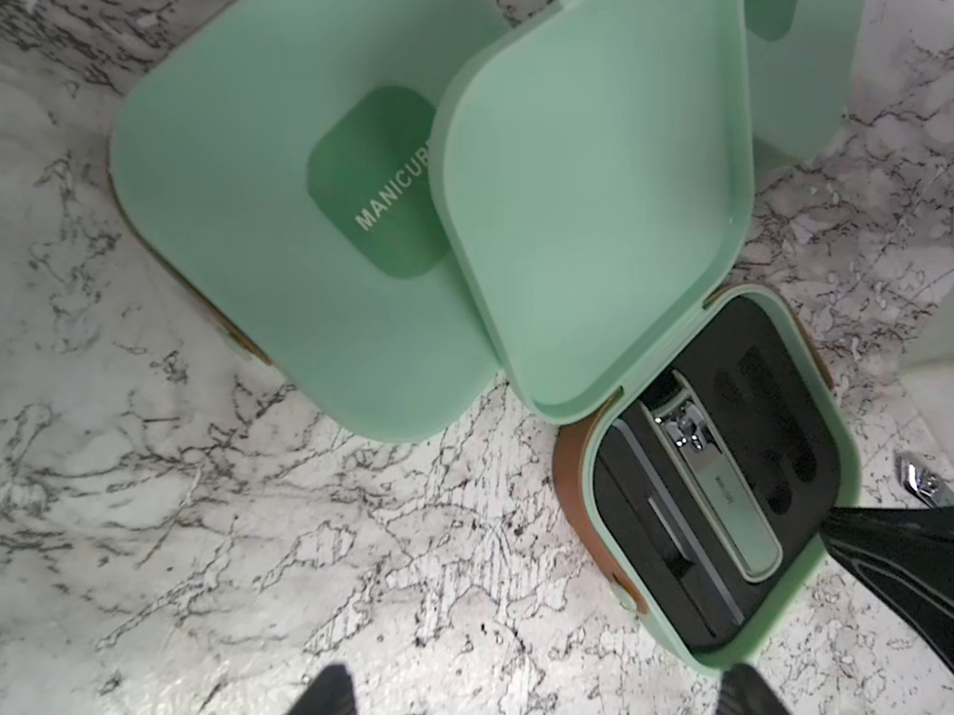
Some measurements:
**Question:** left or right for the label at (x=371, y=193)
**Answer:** Left, as far as I can tell.

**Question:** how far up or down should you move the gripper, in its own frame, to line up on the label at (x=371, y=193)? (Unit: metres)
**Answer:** It's 0.042 metres up in the gripper's frame.

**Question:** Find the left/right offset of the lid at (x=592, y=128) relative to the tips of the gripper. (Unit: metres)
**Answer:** About 0.018 metres right, I think.

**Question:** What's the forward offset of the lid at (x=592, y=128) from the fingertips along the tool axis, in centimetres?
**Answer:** 10.6 centimetres or so.

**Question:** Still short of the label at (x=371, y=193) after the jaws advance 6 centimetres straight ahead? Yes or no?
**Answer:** yes

